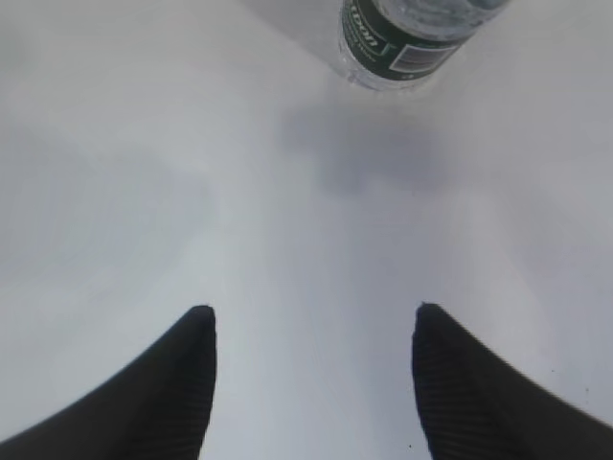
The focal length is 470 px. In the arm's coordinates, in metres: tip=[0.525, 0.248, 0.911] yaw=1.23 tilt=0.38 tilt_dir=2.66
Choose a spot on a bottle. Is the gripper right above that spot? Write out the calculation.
Bottle: at (395, 40)
Going straight down, the gripper lands at: (297, 276)
Gap right in the image ≈ 0.034 m
Gap up in the image ≈ 0.101 m
Image right, in the arm's axes = (cos(yaw), sin(yaw)) = (cos(1.23), sin(1.23)) = (0.334, 0.942)
Image up, in the arm's axes = (-sin(yaw), cos(yaw)) = (-0.942, 0.334)
Move = gap right × image right + gap up × image up = 0.034 × (0.334, 0.942) + 0.101 × (-0.942, 0.334) = (-0.084, 0.066) m
New position = tip + move = (0.525, 0.248) + (-0.084, 0.066) = (0.441, 0.314) m
Distance to move = √((-0.084)² + 0.066²) = 0.107 m
Lined up (within 0.02 m)? 0.107 ≥ 0.02, so no
